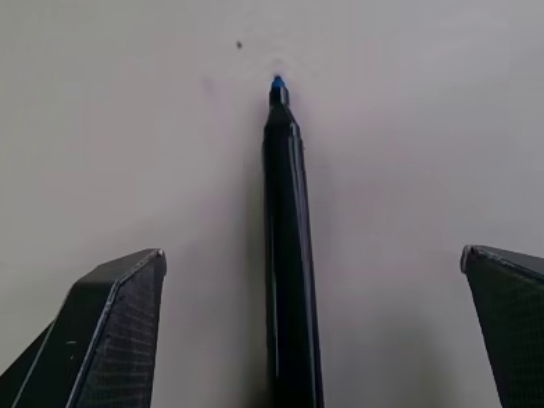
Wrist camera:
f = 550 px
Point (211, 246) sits twelve centimetres from the camera.
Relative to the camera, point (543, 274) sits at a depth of eight centimetres.
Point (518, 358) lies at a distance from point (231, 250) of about six centimetres.
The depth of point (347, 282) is eleven centimetres.
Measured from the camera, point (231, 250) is twelve centimetres away.
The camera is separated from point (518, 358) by eight centimetres.
